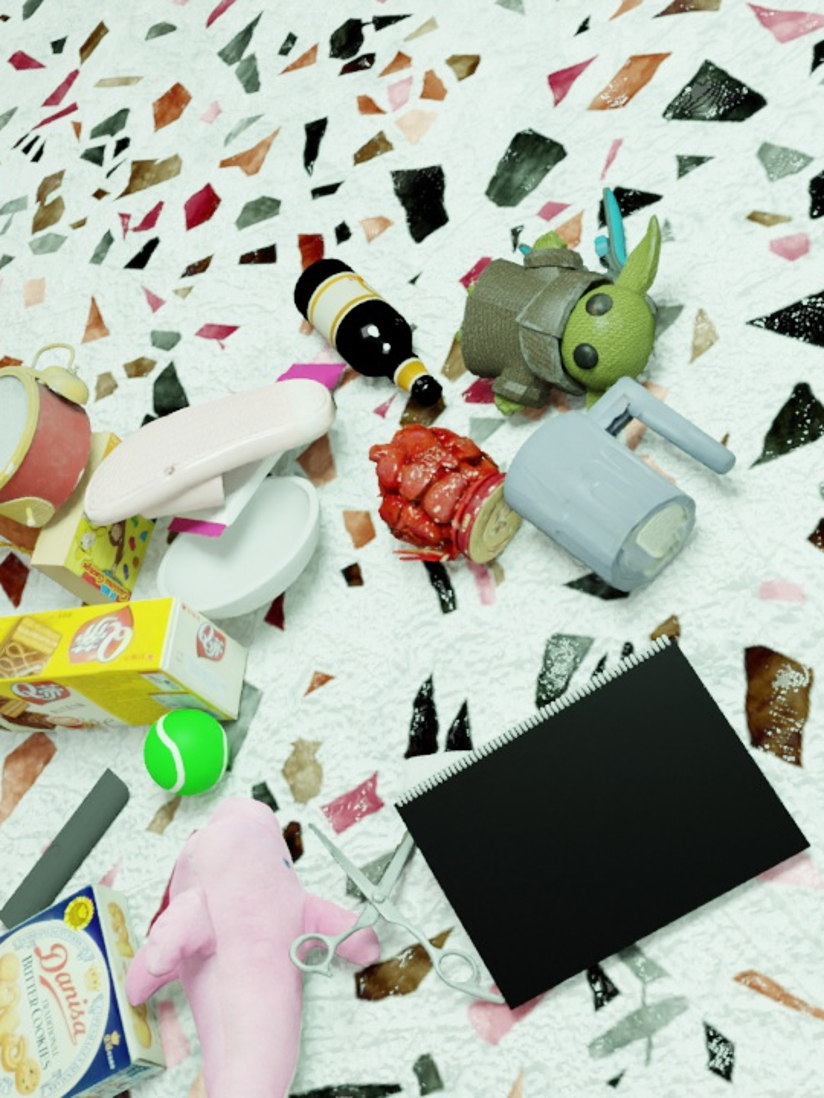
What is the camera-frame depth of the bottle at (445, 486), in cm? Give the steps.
Edges: (380, 517), (521, 518)
Physical span across the line of sight ≈ 10.5 cm
Span in the image = √((521 − 380)² + (518 − 517)²) = 141 px
Focal length ≈ 1400 px
Distance = focal length × physical span / span in the image = 1400 × 10.5 / 141 = 104.3 cm
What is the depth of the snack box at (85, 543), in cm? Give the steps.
Edges: (120, 438), (45, 575)
Physical span across the line of sight ≈ 13.5 cm
Span in the image = √((120 − 45)² + (575 − 438)²) = 156 px
Distance = focal length × physical span / span in the image = 1400 × 13.5 / 156 = 121.2 cm
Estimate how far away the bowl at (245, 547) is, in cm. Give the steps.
Edges: (160, 591), (316, 490)
Physical span across the line of sight ≈ 14.8 cm
Span in the image = √((316 − 160)² + (591 − 490)²) = 186 px
Distance = focal length × physical span / span in the image = 1400 × 14.8 / 186 = 111.4 cm
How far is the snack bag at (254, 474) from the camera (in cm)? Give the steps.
Edges: (331, 362), (201, 536)
Physical span across the line of sight ≈ 18.2 cm
Span in the image = √((331 − 201)² + (536 − 362)²) = 217 px
Distance = focal length × physical span / span in the image = 1400 × 18.2 / 217 = 117.4 cm
